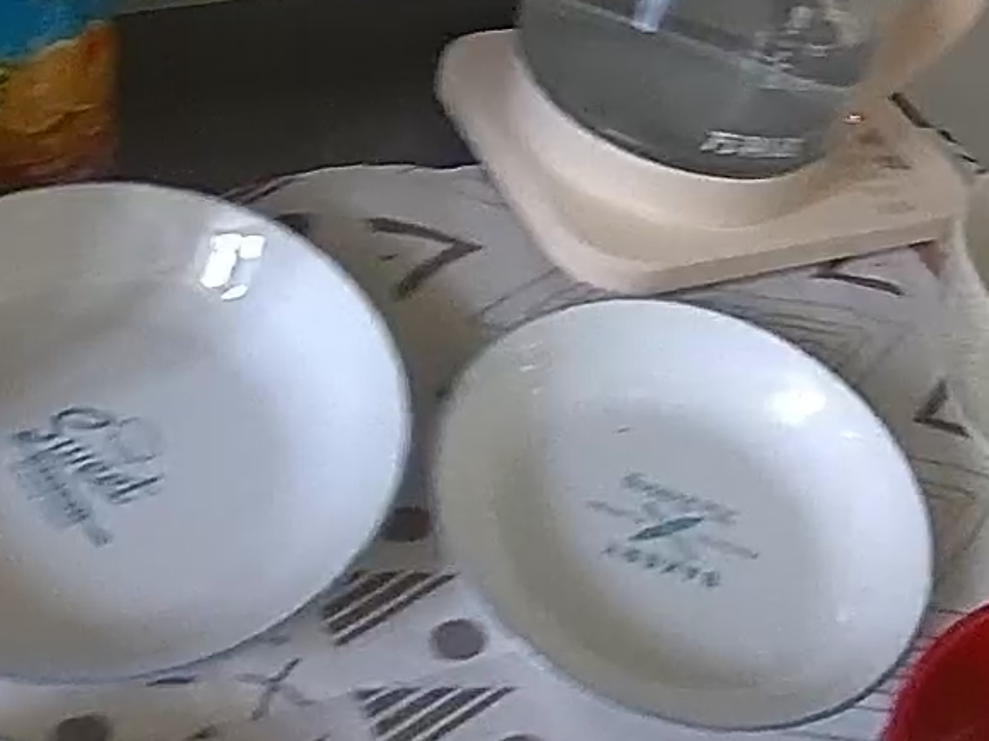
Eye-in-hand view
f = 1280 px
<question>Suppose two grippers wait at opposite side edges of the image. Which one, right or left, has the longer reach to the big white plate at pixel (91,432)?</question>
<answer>right</answer>
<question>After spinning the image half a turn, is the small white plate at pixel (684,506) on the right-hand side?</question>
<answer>no</answer>
